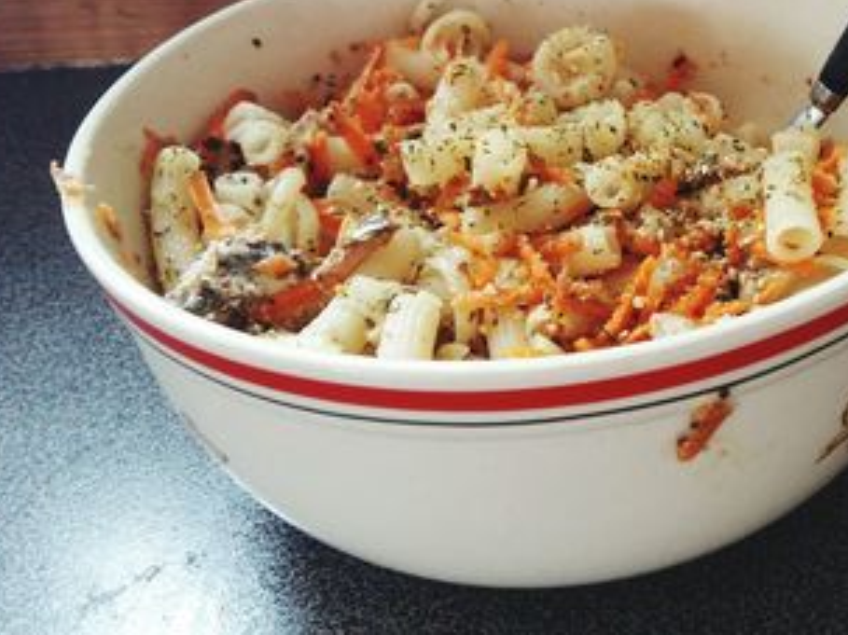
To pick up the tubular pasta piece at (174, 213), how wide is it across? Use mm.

13 mm

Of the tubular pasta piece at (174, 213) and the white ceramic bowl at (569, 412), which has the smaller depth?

The white ceramic bowl

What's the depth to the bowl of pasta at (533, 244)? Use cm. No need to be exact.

57 cm

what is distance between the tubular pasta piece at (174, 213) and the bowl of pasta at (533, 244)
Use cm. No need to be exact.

10 cm

